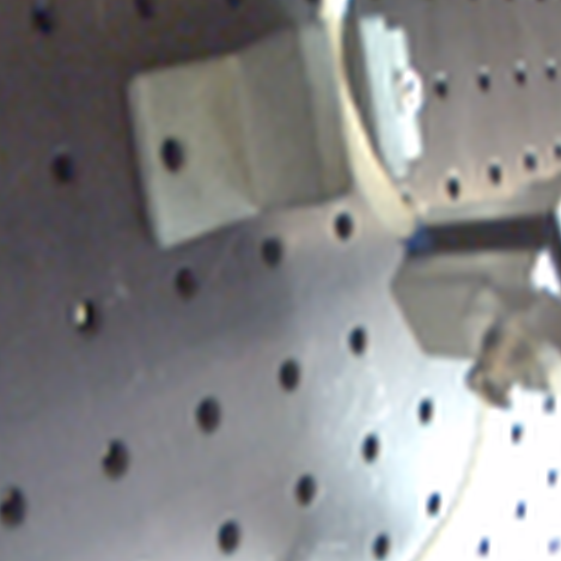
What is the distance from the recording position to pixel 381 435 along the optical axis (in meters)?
0.187

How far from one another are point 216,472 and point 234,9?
86 millimetres

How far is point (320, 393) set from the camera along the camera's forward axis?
0.173 m

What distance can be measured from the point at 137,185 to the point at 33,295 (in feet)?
0.098

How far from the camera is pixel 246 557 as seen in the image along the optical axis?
159 mm

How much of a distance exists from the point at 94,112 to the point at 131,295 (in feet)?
0.103

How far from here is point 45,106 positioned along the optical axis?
0.417 feet

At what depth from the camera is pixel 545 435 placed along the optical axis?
0.244 metres

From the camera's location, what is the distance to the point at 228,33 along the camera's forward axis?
153mm

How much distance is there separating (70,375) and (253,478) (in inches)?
2.06

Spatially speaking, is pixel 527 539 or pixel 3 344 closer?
pixel 3 344

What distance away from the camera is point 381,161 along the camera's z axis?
0.481 feet

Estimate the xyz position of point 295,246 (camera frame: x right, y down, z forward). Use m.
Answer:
(0.004, -0.007, 0.166)

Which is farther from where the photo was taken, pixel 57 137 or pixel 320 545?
pixel 320 545

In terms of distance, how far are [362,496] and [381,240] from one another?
0.057m

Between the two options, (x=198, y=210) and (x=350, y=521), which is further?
(x=350, y=521)

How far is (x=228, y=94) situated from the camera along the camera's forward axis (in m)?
0.149

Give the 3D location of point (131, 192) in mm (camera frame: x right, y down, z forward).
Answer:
(-33, -15, 139)

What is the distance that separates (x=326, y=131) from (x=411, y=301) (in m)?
0.034

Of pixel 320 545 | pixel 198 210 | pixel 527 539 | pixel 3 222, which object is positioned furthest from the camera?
pixel 527 539

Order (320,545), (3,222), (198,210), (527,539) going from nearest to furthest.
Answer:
(3,222) < (198,210) < (320,545) < (527,539)

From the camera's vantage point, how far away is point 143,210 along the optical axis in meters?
0.141

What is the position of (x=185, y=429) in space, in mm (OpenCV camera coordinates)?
(-22, 26, 149)
